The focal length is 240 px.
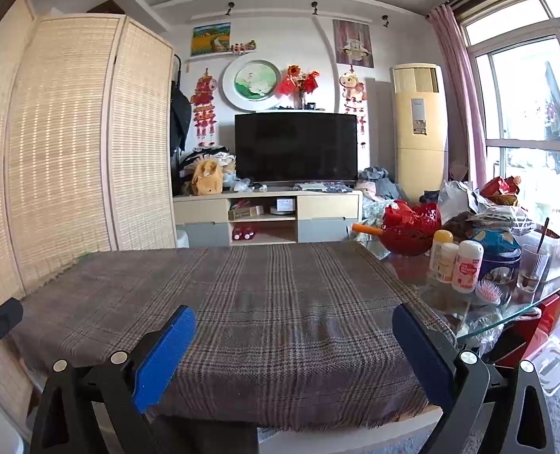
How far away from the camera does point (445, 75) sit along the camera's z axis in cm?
152.8

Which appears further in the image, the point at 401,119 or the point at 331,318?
the point at 401,119

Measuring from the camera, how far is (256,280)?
1.699 feet

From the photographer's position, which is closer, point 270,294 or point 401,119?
point 270,294

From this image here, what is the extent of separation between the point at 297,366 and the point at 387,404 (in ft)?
0.590

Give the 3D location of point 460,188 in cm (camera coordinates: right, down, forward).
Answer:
(60.5, -14.0, 65.2)

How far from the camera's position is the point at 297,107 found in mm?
2067

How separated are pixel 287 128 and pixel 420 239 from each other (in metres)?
1.711

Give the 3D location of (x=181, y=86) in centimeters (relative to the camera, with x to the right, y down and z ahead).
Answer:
(-98.2, -139.9, 198.1)

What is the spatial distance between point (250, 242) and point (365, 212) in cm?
90.6

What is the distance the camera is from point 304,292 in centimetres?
46.1

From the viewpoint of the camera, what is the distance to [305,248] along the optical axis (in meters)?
0.721

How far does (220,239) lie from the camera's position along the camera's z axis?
178.8 cm

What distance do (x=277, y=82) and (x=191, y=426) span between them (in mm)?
2423

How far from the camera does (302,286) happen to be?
0.486m

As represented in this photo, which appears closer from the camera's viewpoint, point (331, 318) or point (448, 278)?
point (331, 318)

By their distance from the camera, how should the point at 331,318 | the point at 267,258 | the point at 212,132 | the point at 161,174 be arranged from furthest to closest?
the point at 212,132 > the point at 161,174 > the point at 267,258 > the point at 331,318

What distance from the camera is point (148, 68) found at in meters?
0.915

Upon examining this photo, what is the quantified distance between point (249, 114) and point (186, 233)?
113.7 centimetres

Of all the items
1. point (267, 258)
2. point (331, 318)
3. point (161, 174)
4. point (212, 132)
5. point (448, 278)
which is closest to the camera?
point (331, 318)

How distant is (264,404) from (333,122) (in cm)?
215.5

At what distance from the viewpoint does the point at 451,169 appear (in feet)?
5.504

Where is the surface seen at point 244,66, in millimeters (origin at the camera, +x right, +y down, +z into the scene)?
(-360, -1546, 1960)
